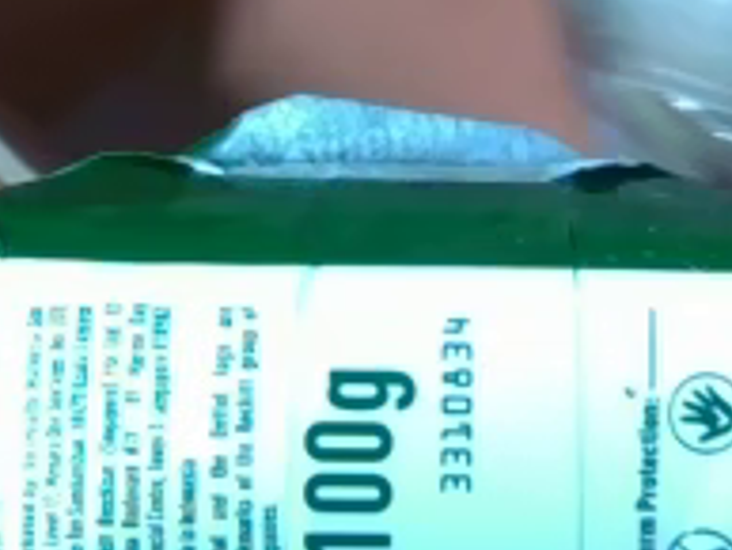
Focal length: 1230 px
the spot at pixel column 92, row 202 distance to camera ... 78 mm
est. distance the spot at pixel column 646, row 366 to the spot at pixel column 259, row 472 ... 22 mm
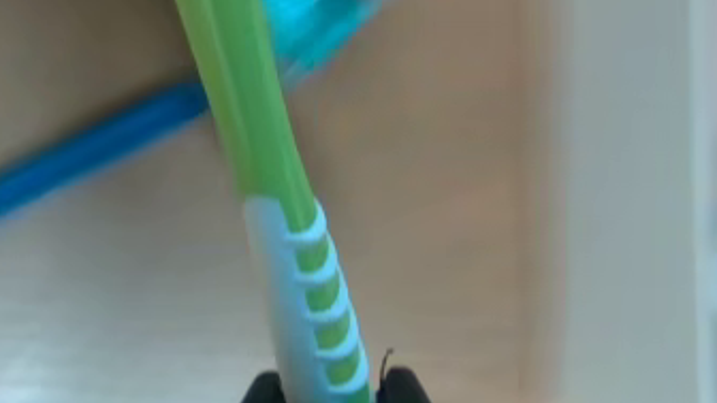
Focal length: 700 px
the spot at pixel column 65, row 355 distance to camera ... 224 mm
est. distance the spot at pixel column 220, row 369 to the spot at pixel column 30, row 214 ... 83 mm
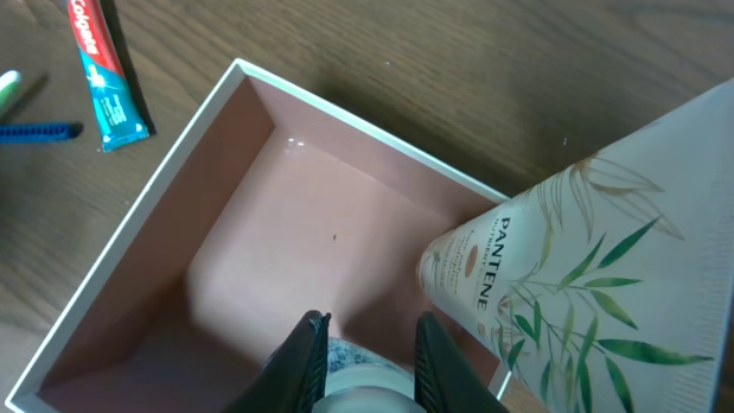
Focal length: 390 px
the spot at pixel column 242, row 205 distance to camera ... 276 mm
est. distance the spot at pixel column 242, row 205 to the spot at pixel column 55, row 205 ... 136 mm
